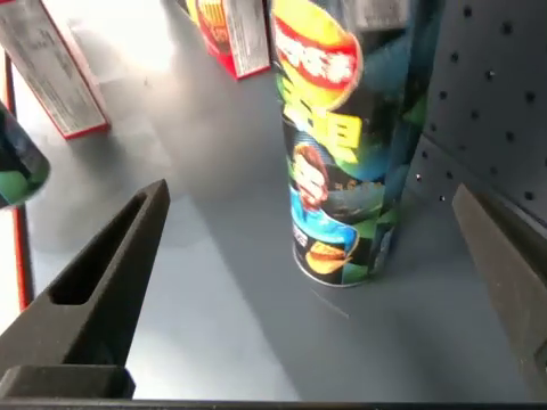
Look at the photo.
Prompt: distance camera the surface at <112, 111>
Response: Around 0.401 metres.

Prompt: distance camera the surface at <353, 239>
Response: Around 0.203 metres.

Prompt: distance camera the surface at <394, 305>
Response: Around 0.229 metres.

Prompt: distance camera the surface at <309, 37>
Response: Around 0.126 metres.

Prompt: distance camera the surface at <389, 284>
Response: Around 0.238 metres.

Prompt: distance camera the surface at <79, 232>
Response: Around 0.297 metres.

